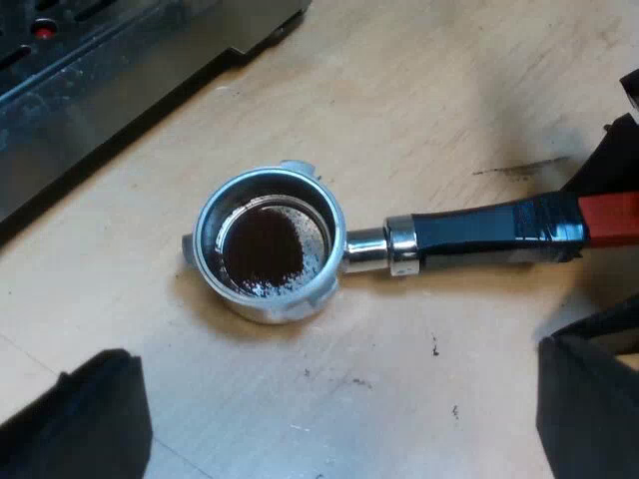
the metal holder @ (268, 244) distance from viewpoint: 0.251 m.
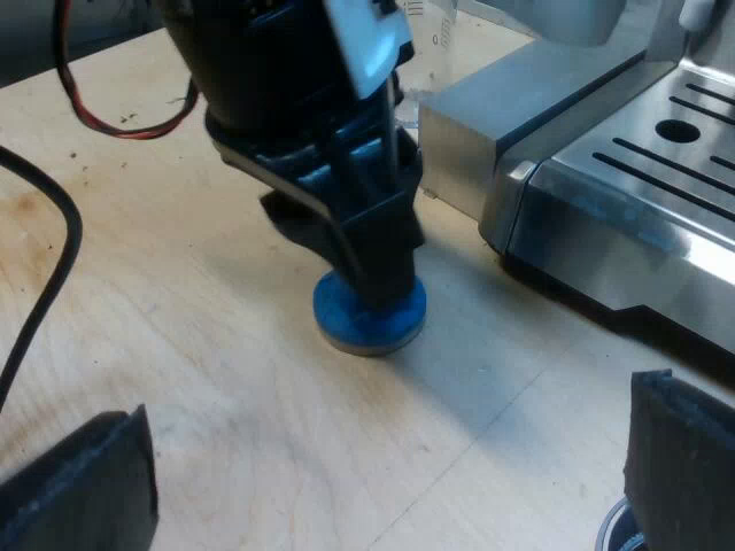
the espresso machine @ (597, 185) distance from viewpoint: 0.288 m.
